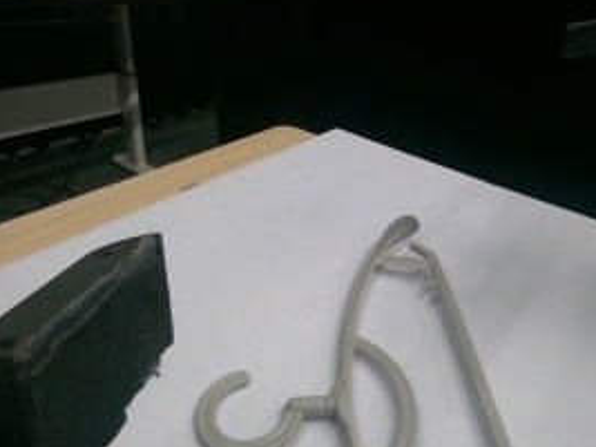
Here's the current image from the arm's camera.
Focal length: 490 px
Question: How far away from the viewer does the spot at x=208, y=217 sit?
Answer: About 50 centimeters

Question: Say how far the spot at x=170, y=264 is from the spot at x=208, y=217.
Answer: About 8 centimeters

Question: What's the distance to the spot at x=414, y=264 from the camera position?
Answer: About 44 centimeters

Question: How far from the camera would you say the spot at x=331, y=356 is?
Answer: About 36 centimeters

